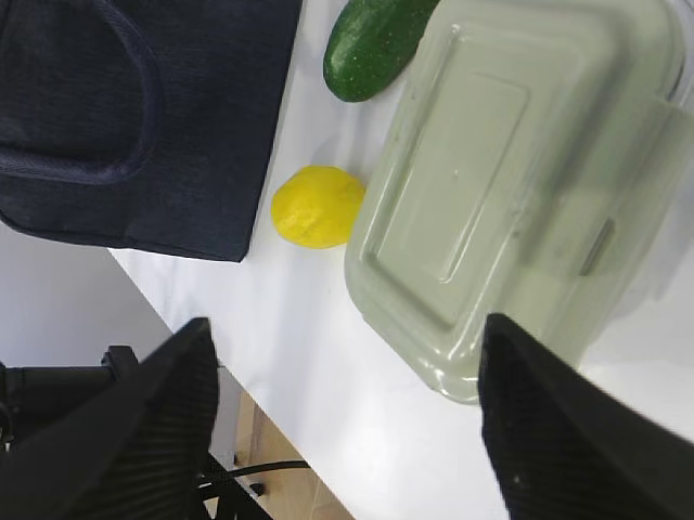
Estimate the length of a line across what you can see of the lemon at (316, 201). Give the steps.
Actual size ≈ 4.9 cm
Endpoints: (301, 245), (329, 166)
Apparent size = √((329 - 301)² + (245 - 166)²) = 84 px
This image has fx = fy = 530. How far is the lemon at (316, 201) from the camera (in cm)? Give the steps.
Depth = focal length × actual size / apparent size = 530 × 4.9 / 84 = 30.9 cm
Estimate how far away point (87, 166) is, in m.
0.317
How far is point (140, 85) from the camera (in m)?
0.340
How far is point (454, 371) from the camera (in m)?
0.177
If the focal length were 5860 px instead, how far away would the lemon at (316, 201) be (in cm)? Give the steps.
Depth = focal length × actual size / apparent size = 5860 × 4.9 / 84 = 341.8 cm
